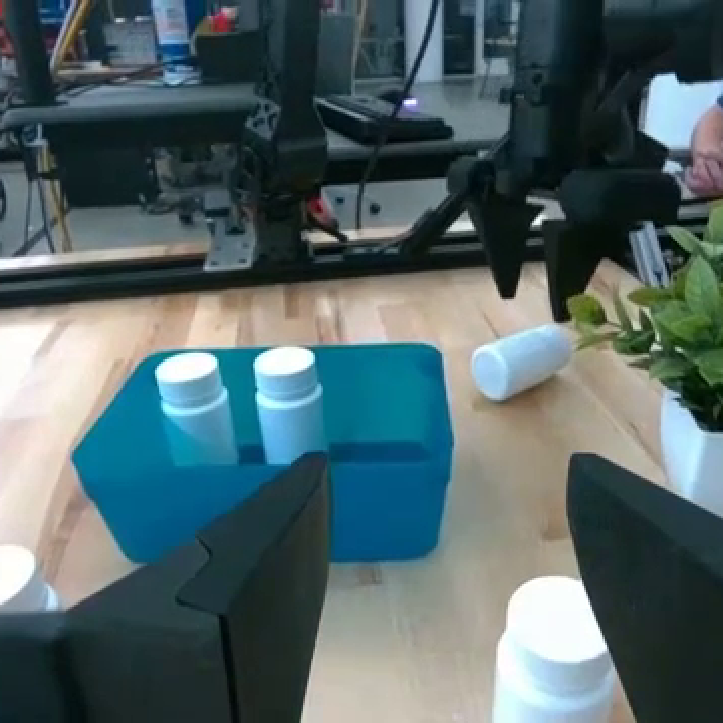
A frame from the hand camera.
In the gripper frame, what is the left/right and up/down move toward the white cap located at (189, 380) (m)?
0.126 meters left, 0.076 meters down
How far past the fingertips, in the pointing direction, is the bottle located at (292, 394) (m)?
0.251 meters
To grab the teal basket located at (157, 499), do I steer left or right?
left
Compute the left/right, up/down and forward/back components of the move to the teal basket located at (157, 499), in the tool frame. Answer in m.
0.124 meters left, 0.110 meters down, 0.174 meters forward
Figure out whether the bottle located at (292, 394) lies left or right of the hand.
left
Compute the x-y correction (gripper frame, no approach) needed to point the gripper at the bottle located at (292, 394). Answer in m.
0.069 meters left, 0.087 meters down
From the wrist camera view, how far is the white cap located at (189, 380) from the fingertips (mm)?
286 millimeters
